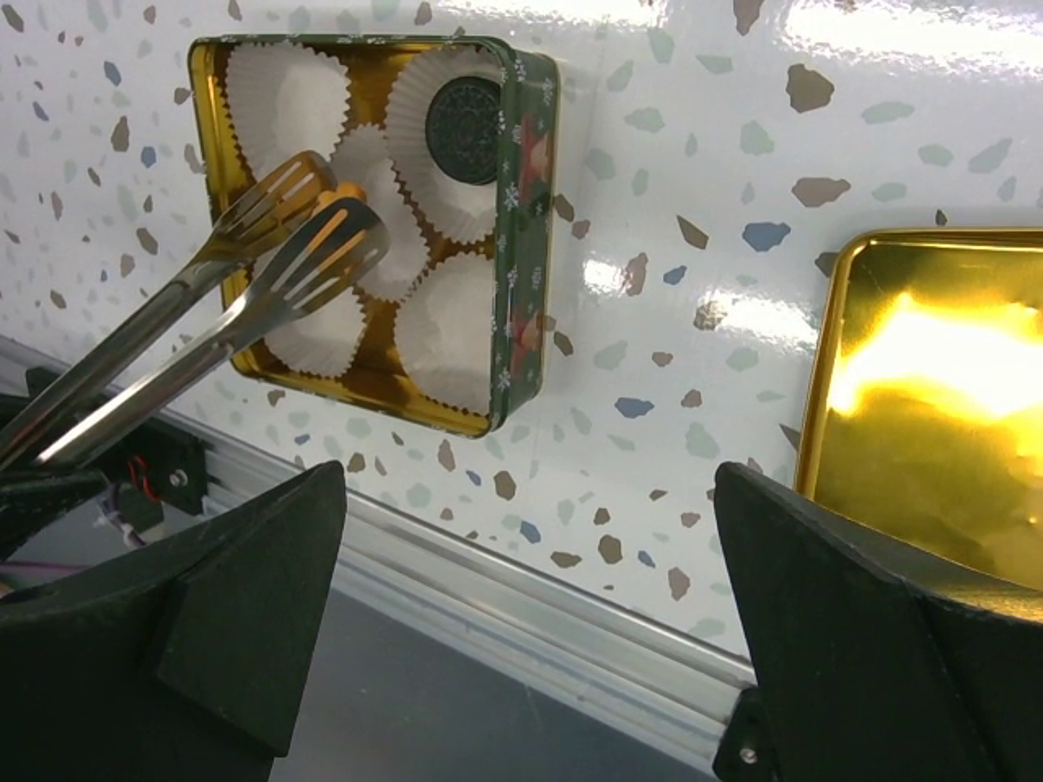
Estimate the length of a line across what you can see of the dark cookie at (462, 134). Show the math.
Actual size ≈ 4.4 cm
Edge pixels: (462, 77), (462, 181)
Size in the image = 181 − 77 = 104 px
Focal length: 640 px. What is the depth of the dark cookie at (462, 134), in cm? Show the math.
Distance from the camera = focal length × actual size ÷ size in the image = 640 × 4.4 ÷ 104 = 27.1 cm
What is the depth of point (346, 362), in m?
0.356
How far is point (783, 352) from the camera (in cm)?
28.3
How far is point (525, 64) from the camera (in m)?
0.251
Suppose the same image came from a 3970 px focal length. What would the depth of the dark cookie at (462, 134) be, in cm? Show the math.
Distance from the camera = focal length × actual size ÷ size in the image = 3970 × 4.4 ÷ 104 = 168.0 cm
